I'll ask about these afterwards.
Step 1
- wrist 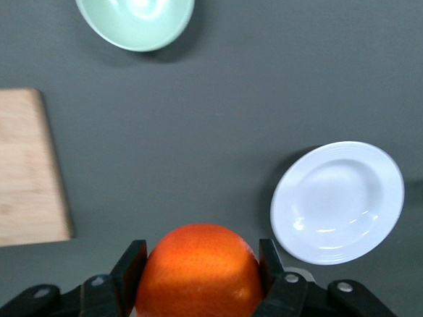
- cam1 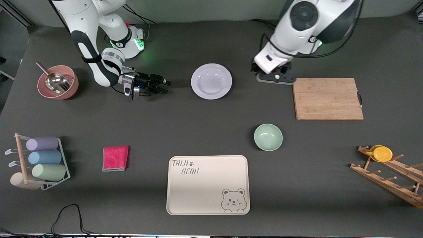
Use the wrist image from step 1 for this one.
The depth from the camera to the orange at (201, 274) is 120 millimetres.
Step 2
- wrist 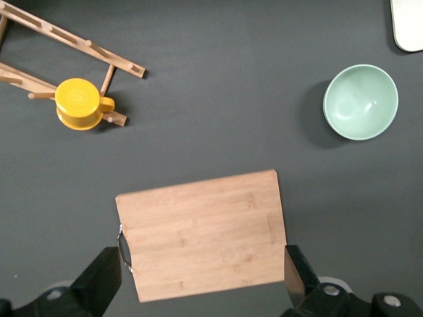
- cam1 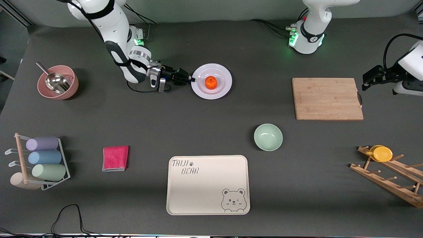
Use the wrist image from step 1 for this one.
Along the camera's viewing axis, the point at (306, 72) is 415 millimetres out.
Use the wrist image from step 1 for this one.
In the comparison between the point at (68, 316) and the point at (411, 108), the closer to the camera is the point at (68, 316).
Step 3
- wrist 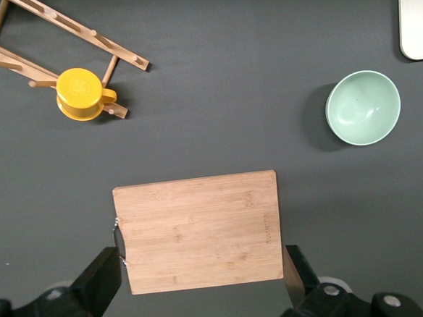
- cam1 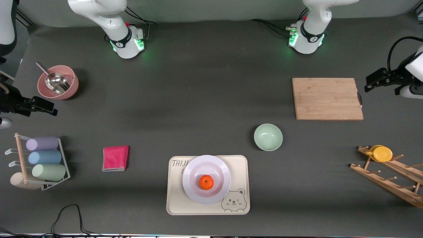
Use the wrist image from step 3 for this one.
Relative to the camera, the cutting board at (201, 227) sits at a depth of 582 millimetres.
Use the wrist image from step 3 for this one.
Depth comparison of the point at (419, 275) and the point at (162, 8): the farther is the point at (419, 275).
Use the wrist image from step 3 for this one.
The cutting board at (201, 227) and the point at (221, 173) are 119 millimetres apart.
